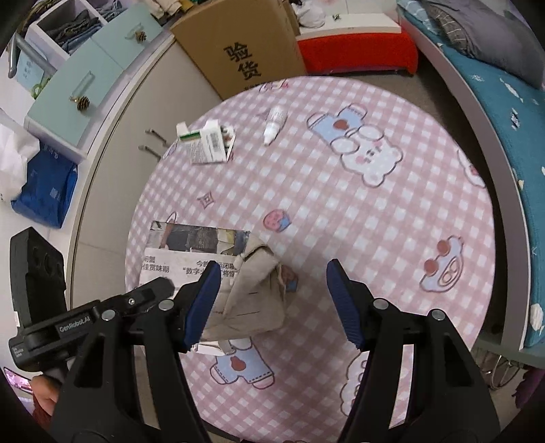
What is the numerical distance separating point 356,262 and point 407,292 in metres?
0.064

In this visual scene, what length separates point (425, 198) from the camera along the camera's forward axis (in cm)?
18.7

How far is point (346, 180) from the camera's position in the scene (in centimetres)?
22.7

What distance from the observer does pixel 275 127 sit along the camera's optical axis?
0.896 feet

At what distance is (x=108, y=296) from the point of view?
424 mm

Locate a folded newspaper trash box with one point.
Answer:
(252,290)

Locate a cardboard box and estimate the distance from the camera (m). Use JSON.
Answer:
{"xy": [238, 44], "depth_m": 0.688}

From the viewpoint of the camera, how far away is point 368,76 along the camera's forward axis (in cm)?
111.7

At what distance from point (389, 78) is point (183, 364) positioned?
1661 millimetres

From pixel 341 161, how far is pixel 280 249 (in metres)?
0.124

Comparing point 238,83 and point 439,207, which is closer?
point 439,207

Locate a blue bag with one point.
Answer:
(44, 190)

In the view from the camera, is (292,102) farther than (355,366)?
Yes

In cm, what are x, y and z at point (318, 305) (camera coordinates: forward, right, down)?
(19.4, 4.5, 9.6)

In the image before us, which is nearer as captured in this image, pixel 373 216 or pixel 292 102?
pixel 373 216

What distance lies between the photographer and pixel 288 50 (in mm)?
737

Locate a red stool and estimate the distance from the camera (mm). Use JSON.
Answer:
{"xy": [358, 51], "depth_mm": 924}

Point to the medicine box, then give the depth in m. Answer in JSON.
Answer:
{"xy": [207, 143], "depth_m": 0.281}

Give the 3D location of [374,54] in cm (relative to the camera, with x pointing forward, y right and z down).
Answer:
(91.5, 61.9, -95.5)

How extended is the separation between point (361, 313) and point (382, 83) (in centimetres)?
148.2

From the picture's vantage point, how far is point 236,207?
0.869 feet

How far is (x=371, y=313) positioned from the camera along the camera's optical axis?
7.1 centimetres
